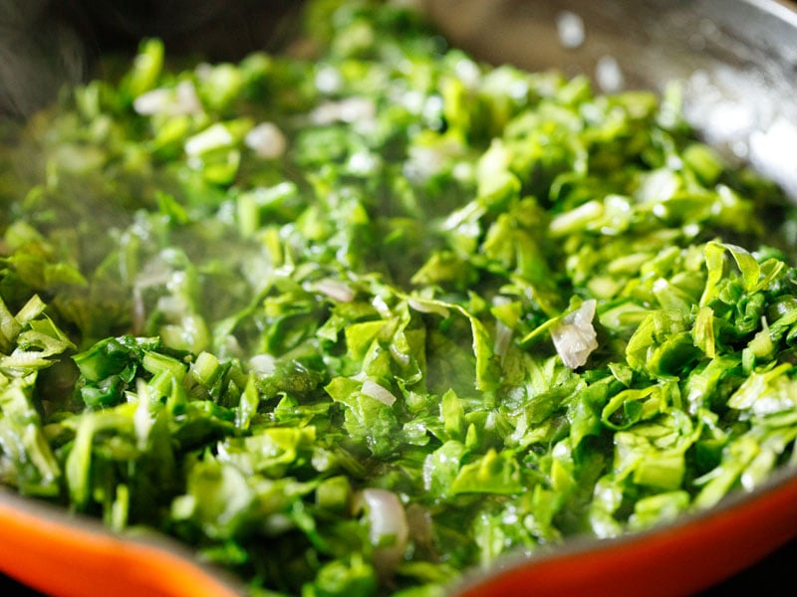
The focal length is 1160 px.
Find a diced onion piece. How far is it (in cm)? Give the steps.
Pixel: (386, 527)
Opposite edges: (379, 490), (393, 569)
Size in pixels = √((393 − 379)² + (569 − 490)²) = 80 px
Physical size ≈ 1.8 cm
Depth = focal length × physical size ÷ size in pixels = 1160 × 1.8 ÷ 80 = 26.1 cm
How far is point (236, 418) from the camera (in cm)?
28.0
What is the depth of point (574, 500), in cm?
26.6
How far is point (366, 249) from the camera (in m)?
0.339
